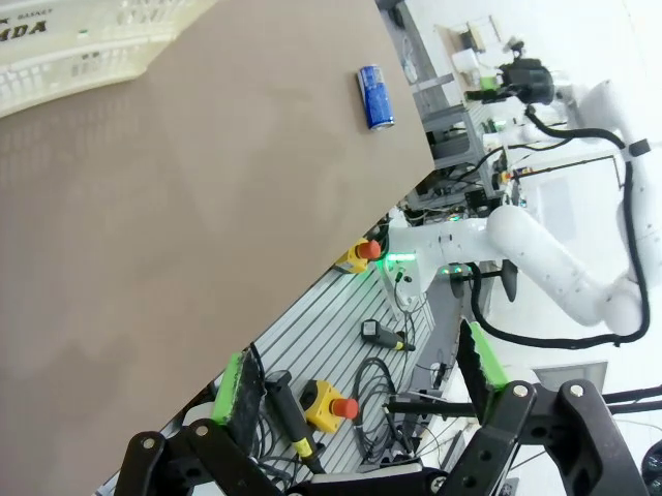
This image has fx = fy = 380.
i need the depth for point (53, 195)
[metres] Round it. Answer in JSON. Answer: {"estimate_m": 0.27}
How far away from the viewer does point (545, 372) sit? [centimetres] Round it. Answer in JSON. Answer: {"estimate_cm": 90}
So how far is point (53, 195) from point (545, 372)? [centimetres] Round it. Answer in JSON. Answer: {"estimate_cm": 113}
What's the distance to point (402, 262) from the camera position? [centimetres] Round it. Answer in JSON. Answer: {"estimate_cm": 98}
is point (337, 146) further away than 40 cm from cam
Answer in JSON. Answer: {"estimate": true}
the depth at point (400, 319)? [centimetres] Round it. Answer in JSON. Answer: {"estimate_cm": 104}
